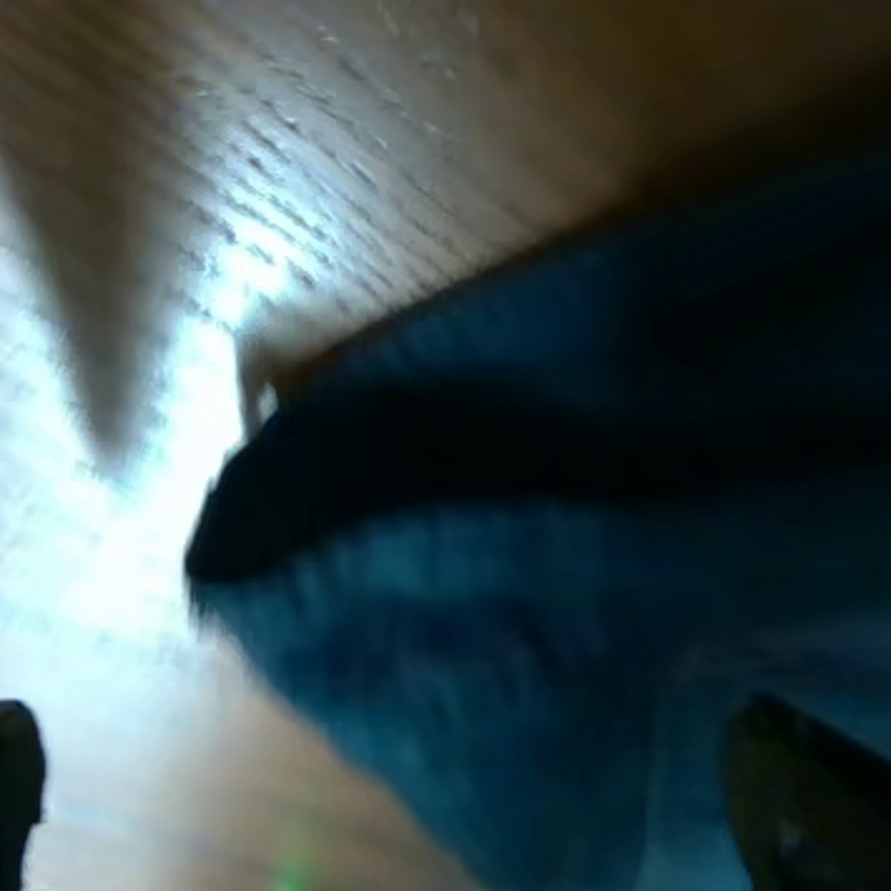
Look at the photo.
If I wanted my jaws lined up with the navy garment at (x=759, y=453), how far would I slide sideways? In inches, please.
Right by 1.9 inches

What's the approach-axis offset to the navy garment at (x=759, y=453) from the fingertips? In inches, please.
Around 0.9 inches

